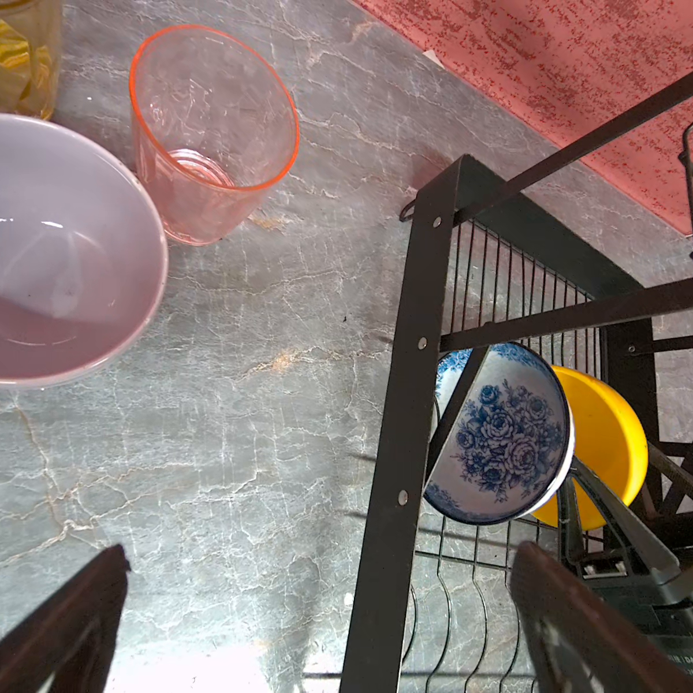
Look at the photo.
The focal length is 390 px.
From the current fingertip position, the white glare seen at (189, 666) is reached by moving 7.2cm to the left, 16.5cm down and 6.1cm forward.
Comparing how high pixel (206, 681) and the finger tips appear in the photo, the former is lower.
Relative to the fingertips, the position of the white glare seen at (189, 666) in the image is lower.
